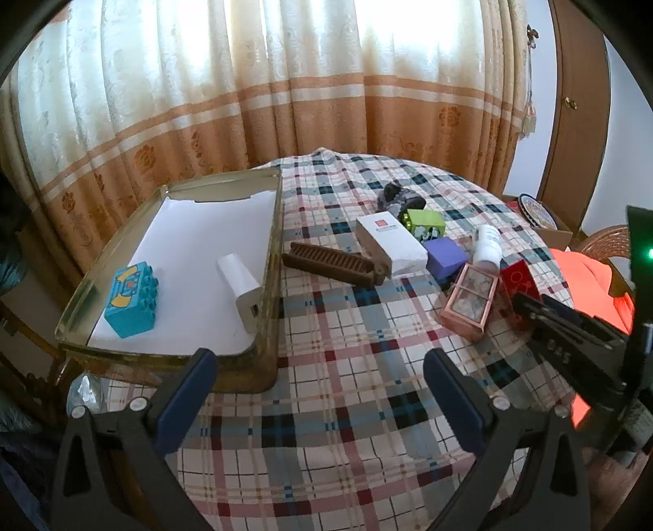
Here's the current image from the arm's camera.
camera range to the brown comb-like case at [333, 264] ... 229 mm.
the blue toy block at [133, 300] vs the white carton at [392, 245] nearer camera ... The blue toy block.
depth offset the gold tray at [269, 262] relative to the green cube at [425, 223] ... -62 mm.
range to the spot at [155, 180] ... 595 mm.
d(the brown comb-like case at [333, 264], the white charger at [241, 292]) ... 99 mm.
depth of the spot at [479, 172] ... 666 mm.
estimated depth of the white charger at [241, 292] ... 156 mm.
